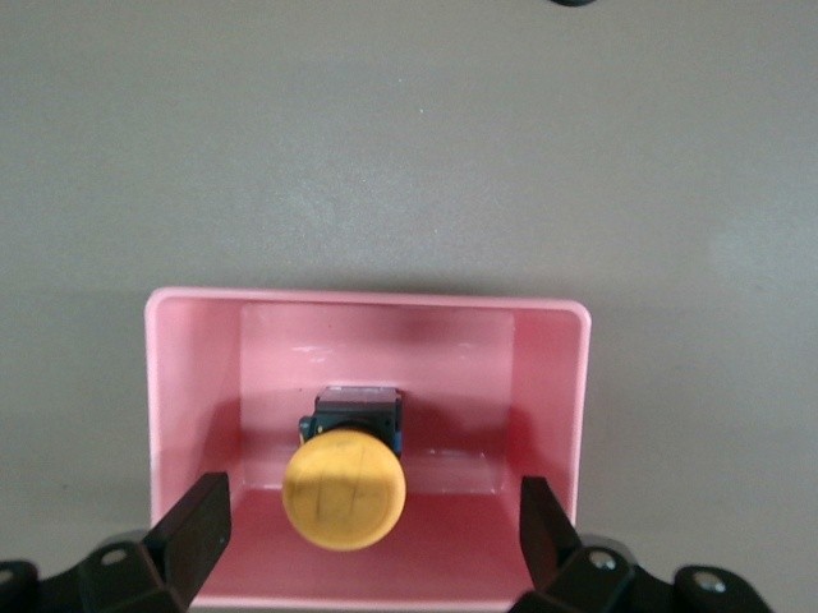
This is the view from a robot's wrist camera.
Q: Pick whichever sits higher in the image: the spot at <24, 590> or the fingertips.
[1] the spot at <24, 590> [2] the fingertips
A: 2
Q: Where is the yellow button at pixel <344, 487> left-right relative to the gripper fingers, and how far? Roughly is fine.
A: left: 1 cm
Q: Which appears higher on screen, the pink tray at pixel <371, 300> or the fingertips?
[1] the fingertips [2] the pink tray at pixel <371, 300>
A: 2
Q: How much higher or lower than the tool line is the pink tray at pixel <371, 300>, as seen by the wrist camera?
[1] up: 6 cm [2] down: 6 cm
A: 1
